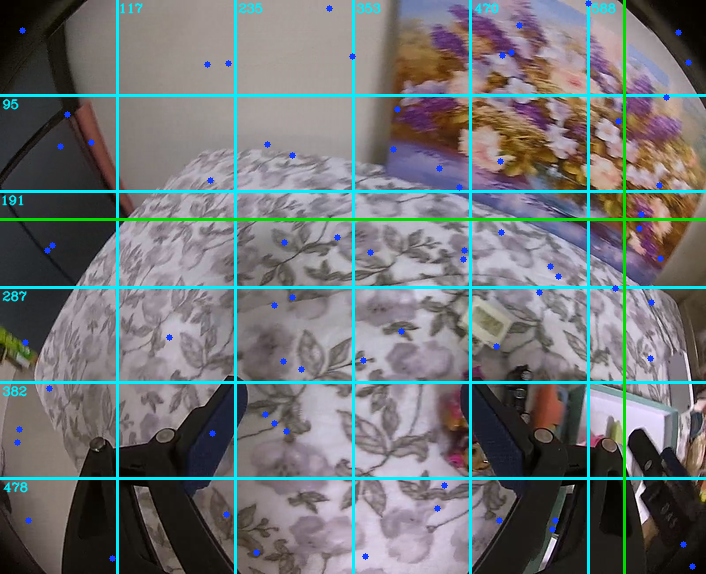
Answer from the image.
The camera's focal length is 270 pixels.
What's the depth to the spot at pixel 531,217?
14.3 inches
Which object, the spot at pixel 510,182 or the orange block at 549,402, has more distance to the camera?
the spot at pixel 510,182
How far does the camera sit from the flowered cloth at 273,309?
11.4 inches
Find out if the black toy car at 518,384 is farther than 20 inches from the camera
no
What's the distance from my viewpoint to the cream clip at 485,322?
10.1 inches
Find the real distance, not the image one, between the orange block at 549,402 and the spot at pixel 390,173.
16.2 inches
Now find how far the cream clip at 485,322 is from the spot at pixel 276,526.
11.4 inches
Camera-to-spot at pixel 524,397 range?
8.3 inches
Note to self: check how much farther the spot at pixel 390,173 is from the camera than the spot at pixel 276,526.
9.6 inches
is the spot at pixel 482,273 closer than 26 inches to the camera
yes
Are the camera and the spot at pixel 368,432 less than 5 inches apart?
no
